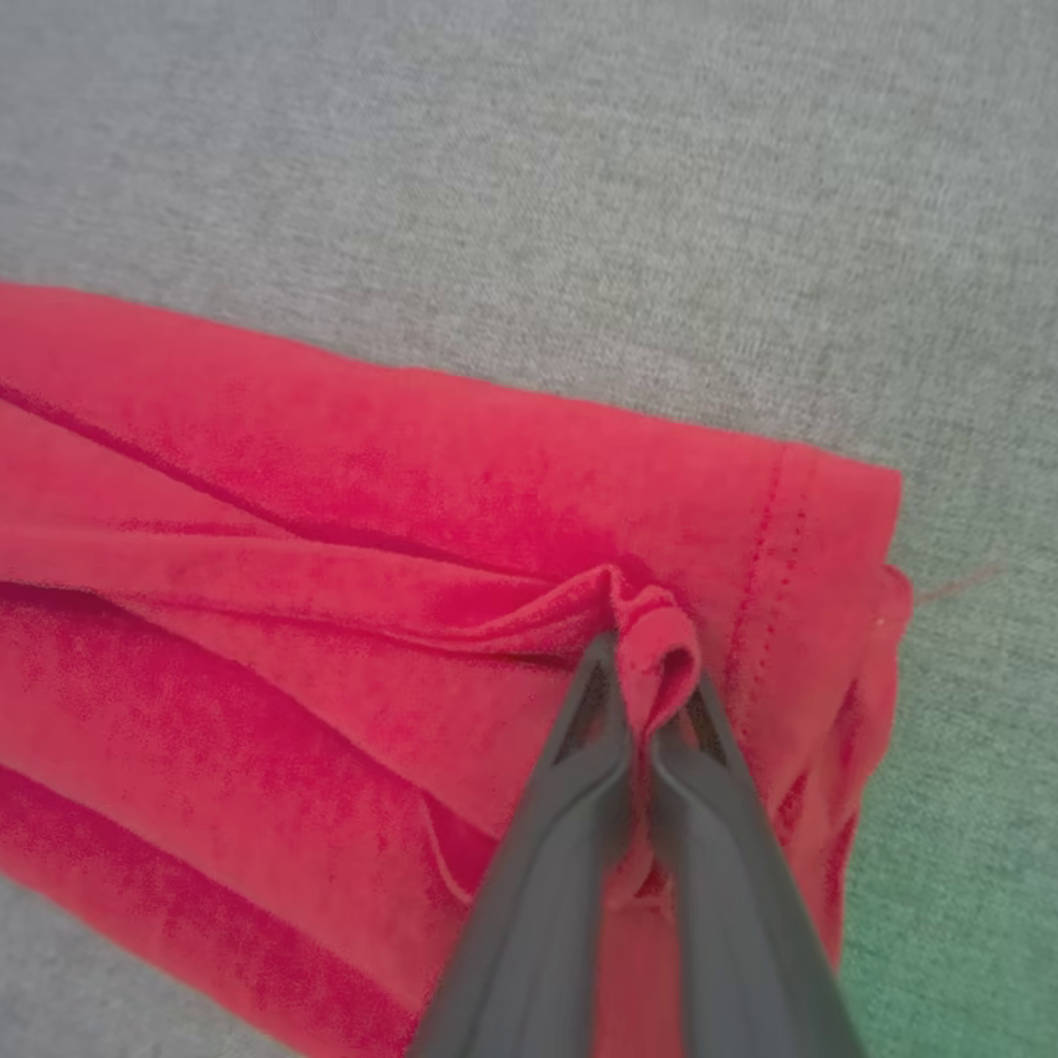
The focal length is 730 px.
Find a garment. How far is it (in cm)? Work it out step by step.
Location: (157, 578)
Edges: (183, 978), (317, 350)
Apparent size = sqrt((317 - 183)**2 + (978 - 350)**2) = 642 px
Physical size ~ 10.3 cm
Depth = focal length * physical size / apparent size = 730 * 10.3 / 642 = 11.7 cm
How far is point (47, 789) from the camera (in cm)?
11.9
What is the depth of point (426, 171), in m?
0.145
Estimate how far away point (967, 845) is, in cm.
11.0
